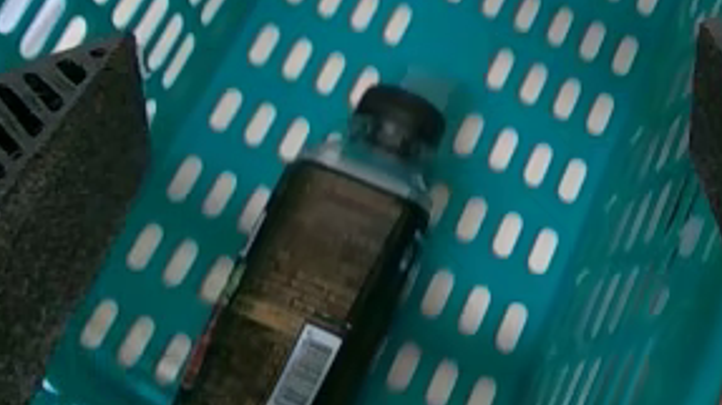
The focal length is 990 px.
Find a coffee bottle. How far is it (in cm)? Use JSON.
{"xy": [295, 310], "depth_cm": 36.0}
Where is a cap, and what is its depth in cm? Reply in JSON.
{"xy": [396, 119], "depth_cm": 40.8}
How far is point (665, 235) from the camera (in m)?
0.325
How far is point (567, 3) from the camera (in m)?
0.488
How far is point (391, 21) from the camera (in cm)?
47.9
